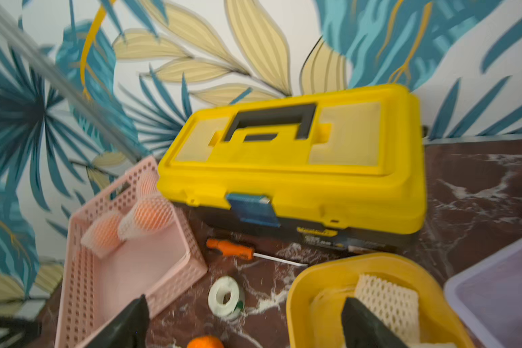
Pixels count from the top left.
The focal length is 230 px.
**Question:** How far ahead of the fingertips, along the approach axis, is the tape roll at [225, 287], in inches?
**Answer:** 7.6 inches

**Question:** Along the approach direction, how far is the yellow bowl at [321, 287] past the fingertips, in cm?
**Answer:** 16.0 centimeters

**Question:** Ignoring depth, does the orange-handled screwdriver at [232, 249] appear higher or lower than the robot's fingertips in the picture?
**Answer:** Higher

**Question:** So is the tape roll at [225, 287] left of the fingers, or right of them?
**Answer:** Left

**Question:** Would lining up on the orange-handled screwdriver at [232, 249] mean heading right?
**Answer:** No

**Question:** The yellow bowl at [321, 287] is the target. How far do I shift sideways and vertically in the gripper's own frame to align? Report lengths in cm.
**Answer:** Right 10.8 centimeters and down 17.9 centimeters

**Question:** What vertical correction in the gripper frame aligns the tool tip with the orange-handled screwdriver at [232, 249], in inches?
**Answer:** Down 7.8 inches

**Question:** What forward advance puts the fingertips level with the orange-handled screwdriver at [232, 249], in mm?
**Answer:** 250 millimeters

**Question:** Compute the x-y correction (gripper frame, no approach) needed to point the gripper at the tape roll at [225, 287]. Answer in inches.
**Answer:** Left 1.2 inches and down 8.7 inches

